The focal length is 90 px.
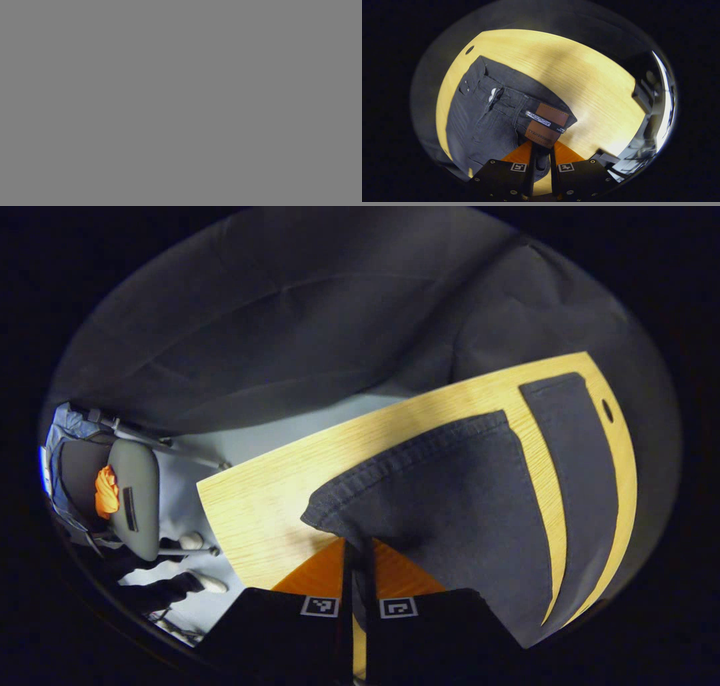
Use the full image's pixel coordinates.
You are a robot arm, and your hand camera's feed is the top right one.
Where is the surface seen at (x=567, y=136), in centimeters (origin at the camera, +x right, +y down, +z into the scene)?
(4.1, 6.1, 13.1)

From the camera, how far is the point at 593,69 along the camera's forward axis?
0.130 metres

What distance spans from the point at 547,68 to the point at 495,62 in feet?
0.395

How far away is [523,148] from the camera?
0.102 m

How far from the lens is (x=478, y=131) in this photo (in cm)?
14.7

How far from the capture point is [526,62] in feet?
0.489

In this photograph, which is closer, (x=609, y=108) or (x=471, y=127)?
(x=609, y=108)

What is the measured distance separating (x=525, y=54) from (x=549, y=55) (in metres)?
0.047

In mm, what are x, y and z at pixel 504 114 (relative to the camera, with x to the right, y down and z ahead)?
(-60, 21, 140)

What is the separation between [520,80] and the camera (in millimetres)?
147

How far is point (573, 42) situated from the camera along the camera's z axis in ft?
0.458

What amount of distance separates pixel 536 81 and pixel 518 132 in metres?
0.098

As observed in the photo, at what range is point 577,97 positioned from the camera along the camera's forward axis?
0.433 ft

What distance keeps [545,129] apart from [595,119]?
0.084 metres

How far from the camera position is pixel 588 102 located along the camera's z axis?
5.06 inches
